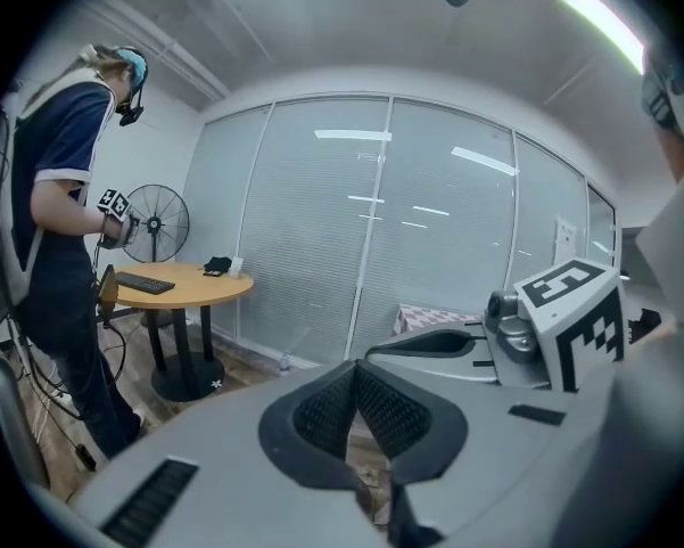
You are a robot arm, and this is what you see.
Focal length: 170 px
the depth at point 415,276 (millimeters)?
1127 millimeters.
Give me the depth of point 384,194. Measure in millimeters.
1119 millimeters.
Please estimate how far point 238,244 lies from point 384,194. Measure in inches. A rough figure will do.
50 inches.
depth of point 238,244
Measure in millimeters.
1405 millimeters.
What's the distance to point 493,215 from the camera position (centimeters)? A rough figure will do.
96 centimeters.
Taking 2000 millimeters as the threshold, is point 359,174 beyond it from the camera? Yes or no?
No.
